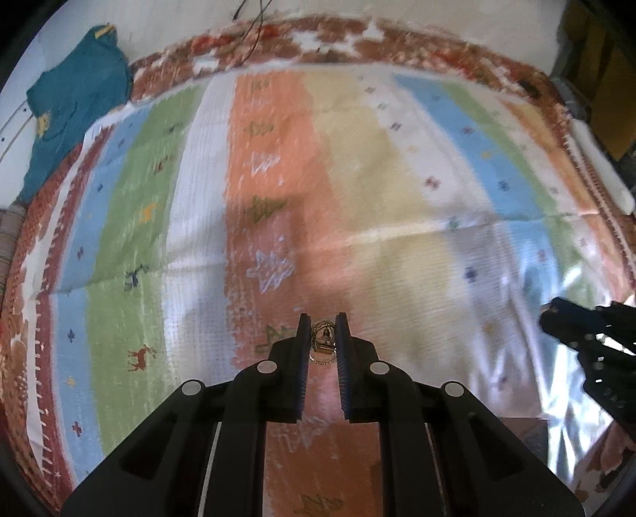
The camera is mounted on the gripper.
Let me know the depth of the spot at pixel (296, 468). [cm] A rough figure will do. 14 cm
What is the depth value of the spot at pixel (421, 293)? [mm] 207 mm
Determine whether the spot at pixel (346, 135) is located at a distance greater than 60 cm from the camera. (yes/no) No
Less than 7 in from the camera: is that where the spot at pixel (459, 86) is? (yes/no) No
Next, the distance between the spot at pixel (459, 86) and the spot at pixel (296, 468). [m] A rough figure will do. 0.76 m
